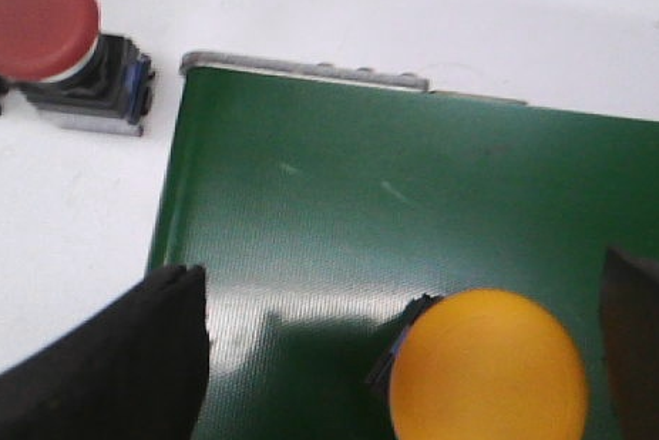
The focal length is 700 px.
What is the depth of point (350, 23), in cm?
30.3
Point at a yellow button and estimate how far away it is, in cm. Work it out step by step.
Pixel: (490, 395)
Edge pixels: (390, 397), (587, 397)
Size in pixels = 587 - 390 = 197 px
Actual size: about 4.1 cm
Distance from the camera = focal length * actual size / size in pixels = 700 * 4.1 / 197 = 14.6 cm
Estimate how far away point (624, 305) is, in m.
0.112
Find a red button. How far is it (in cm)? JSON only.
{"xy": [34, 17], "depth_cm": 21.7}
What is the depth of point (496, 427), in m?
0.139
